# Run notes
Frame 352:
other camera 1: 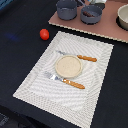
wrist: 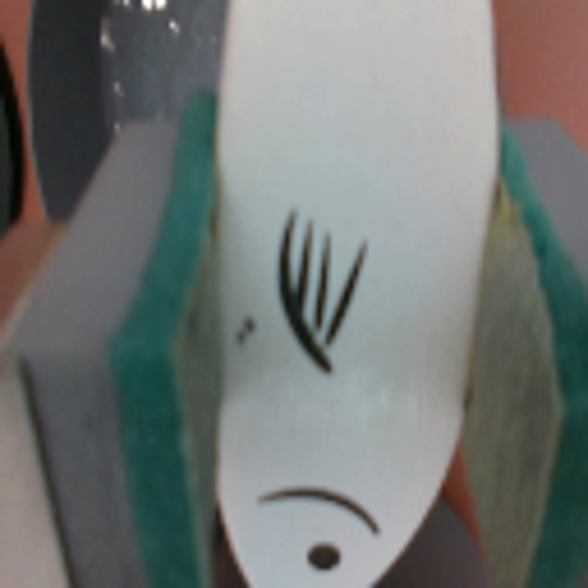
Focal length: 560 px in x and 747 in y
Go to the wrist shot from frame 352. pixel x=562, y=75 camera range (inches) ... 10
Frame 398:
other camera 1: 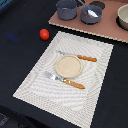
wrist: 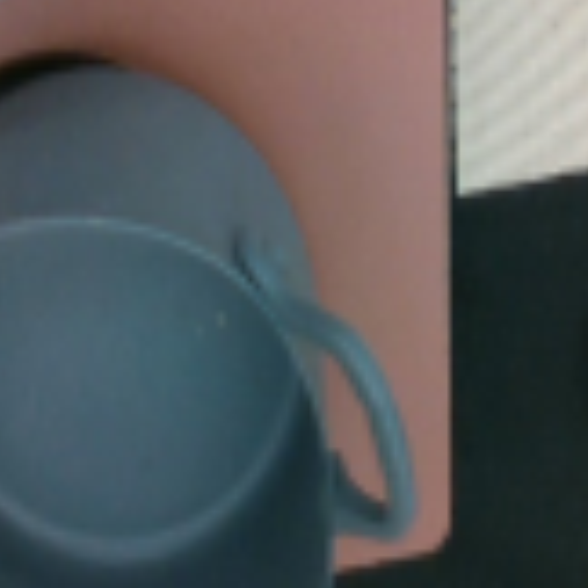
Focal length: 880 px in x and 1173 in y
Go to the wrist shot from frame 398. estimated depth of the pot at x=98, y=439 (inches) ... 10
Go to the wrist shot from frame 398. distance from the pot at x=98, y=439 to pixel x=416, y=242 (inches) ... 4
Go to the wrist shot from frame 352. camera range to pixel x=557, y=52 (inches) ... 10
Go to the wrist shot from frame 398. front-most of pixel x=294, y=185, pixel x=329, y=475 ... pixel x=329, y=475
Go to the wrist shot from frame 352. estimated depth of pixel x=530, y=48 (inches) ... 10
